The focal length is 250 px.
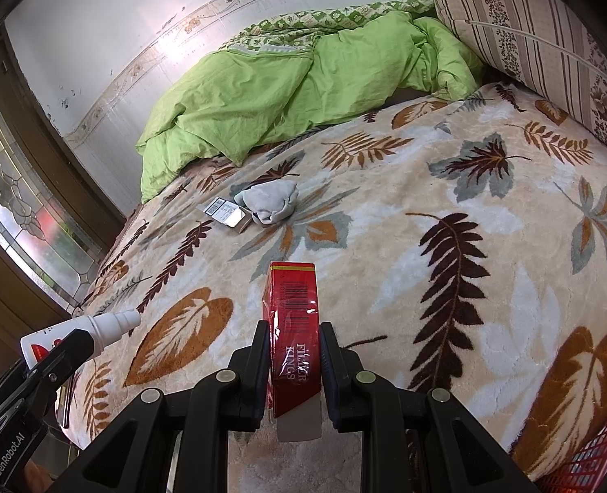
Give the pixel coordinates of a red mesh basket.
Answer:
[586,466]

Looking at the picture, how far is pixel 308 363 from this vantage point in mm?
103

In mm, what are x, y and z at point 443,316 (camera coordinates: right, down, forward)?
(98, 47, 151)

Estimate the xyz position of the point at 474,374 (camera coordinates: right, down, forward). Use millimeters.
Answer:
(107, 76, 113)

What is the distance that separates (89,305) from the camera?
0.439 metres

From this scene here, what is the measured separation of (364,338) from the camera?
16.7 centimetres

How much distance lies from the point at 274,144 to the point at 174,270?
0.388 meters

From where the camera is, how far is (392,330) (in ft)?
0.533

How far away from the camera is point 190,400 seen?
6.0 cm

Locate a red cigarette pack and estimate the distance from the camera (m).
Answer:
(293, 331), 0.109 m

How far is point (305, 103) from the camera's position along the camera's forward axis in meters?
0.551

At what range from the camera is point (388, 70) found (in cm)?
45.4

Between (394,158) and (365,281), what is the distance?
21.2 centimetres

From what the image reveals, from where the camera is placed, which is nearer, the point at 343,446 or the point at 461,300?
the point at 343,446

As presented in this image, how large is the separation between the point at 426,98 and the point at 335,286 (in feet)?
1.808

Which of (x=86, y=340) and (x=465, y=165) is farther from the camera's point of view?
(x=465, y=165)

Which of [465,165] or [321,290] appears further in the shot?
[465,165]

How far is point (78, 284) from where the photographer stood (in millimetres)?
738

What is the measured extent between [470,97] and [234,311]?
0.585 m
